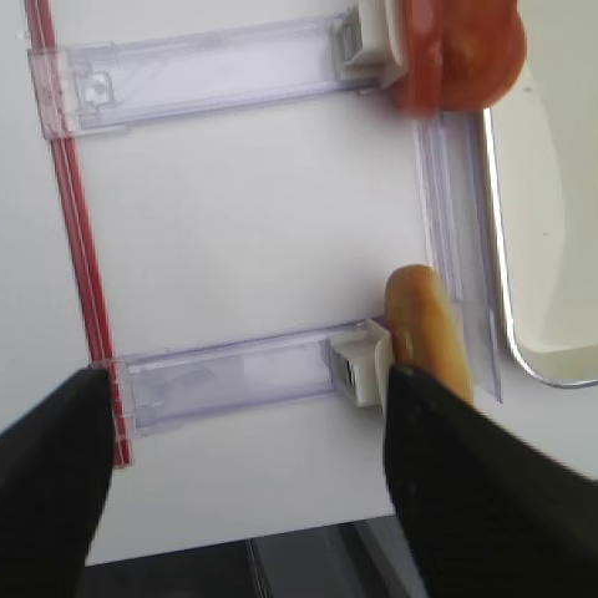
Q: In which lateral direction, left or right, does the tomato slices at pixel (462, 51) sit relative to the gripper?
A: right
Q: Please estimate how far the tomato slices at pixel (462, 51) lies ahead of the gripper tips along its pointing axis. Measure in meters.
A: 0.147
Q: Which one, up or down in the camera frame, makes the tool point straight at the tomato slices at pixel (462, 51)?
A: up
